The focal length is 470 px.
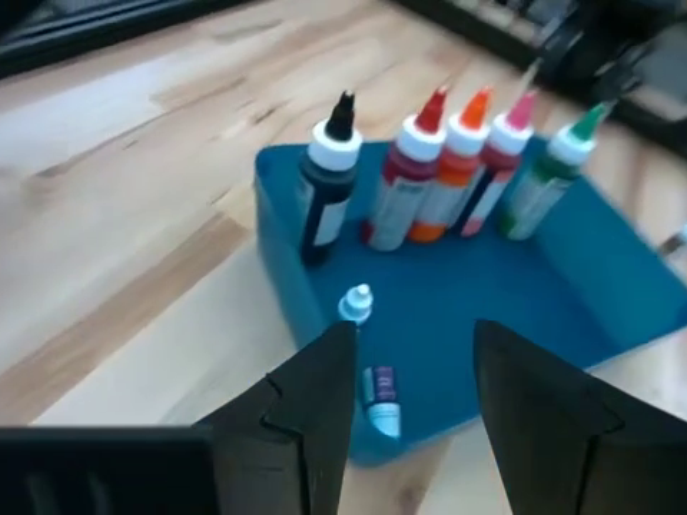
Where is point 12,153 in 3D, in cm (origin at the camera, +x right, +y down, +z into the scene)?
(-21.6, -6.8, 31.8)

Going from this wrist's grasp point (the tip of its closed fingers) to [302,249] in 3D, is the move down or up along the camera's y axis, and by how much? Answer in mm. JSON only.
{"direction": "up", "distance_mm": 25}

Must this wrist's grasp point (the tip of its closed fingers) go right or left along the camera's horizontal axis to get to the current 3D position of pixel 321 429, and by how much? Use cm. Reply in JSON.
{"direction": "left", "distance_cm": 2.1}

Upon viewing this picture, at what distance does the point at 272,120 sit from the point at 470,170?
191mm

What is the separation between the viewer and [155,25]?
0.455m

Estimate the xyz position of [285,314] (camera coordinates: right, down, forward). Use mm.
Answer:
(-35, 35, 286)

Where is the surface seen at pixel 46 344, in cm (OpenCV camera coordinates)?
(-15.1, 4.4, 24.5)

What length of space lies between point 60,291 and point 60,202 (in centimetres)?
6.9

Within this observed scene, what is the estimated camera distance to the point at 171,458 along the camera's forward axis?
35 mm

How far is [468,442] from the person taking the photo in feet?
0.857

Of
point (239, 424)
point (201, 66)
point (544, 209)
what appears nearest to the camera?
point (239, 424)

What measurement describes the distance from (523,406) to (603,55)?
2.056ft

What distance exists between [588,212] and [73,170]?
0.377 meters

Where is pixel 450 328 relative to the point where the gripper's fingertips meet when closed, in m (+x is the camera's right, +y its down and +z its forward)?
(0.055, 0.028, 0.202)

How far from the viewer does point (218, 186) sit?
13.56 inches

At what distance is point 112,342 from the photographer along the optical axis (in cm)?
25.3

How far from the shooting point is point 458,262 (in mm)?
353

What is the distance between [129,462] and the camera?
36 millimetres

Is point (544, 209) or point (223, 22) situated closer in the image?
point (544, 209)

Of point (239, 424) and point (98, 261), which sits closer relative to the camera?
point (239, 424)

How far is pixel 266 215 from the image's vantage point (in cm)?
26.7

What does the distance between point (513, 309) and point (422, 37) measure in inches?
16.89

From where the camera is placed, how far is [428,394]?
0.900 ft

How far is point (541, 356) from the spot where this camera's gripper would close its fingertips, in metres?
0.033

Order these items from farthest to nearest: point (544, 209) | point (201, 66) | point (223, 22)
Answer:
point (223, 22) → point (201, 66) → point (544, 209)

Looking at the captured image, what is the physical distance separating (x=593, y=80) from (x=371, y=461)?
567 millimetres
